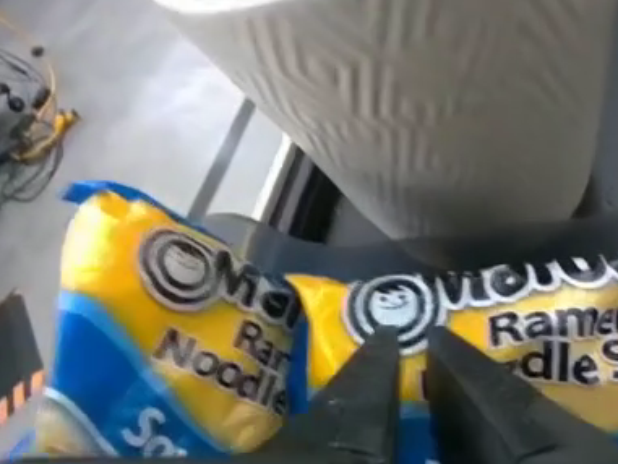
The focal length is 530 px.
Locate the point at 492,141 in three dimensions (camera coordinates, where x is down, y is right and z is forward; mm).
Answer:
(-24, 49, 136)

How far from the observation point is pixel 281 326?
0.445 feet

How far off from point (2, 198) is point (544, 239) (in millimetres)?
2567

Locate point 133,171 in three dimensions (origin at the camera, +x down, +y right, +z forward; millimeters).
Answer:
(-218, -628, 1994)

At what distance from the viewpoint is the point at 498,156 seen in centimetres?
14.2

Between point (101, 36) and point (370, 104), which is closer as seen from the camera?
point (370, 104)

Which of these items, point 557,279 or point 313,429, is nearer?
point 313,429

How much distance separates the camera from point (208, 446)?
12.0 cm

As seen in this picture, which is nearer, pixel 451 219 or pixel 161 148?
pixel 451 219

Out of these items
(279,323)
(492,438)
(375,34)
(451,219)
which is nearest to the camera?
(492,438)

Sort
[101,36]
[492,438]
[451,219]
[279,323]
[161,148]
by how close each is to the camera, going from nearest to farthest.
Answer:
1. [492,438]
2. [279,323]
3. [451,219]
4. [161,148]
5. [101,36]

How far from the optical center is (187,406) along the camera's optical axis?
0.391 ft

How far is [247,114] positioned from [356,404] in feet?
6.04

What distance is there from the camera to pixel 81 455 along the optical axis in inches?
4.02

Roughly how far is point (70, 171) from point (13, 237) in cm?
33.1

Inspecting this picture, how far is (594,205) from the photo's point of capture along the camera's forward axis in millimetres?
193

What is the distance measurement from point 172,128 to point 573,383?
2.05 meters

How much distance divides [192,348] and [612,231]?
154 mm

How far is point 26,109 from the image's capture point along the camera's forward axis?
2.70 metres

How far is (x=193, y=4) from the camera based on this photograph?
11.4 cm

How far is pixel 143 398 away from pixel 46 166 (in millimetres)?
2488

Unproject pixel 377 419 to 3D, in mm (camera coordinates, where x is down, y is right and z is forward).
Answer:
(24, 9, 65)

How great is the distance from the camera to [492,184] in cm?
15.3
